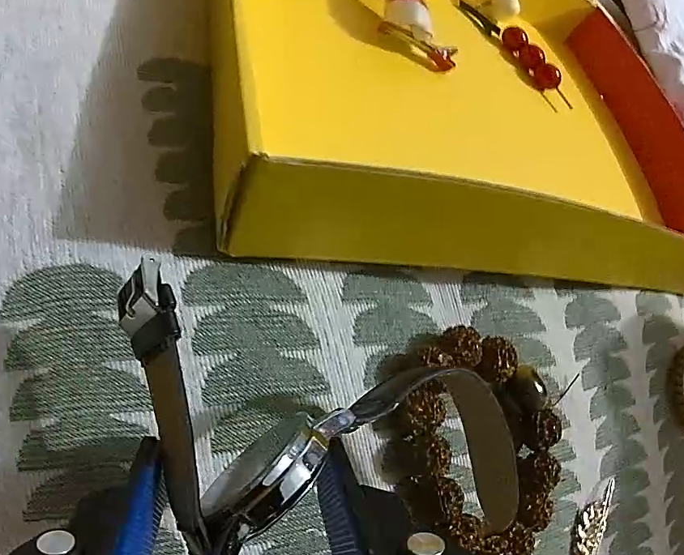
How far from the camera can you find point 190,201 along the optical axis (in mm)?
175

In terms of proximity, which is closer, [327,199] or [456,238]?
[327,199]

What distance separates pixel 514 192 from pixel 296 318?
88 mm

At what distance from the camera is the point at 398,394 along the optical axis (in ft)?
0.48

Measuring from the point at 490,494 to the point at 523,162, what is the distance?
0.563ft

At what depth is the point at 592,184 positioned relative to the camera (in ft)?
0.93

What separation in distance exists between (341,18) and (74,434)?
9.81 inches

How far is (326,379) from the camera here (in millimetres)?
177

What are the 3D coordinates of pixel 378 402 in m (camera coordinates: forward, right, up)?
(0.143, 0.011, -0.036)

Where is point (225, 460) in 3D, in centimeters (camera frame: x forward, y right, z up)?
(15.0, -3.6, -5.9)

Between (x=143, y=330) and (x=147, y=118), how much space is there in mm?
114

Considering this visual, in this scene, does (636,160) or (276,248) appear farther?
(636,160)

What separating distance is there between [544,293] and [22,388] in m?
0.23

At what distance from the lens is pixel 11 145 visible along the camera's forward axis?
154mm

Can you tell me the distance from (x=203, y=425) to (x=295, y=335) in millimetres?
46

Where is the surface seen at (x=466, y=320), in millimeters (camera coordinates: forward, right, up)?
(221, 56, -18)

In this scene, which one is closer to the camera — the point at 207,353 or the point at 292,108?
the point at 207,353

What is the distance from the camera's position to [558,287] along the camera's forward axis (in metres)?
0.25

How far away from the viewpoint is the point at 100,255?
152 millimetres

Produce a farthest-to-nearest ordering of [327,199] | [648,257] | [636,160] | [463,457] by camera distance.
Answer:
[636,160] > [648,257] > [463,457] > [327,199]

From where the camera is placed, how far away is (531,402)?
7.84 inches

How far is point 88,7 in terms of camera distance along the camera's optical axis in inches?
7.54

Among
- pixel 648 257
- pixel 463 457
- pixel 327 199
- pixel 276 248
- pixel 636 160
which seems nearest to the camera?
pixel 327 199
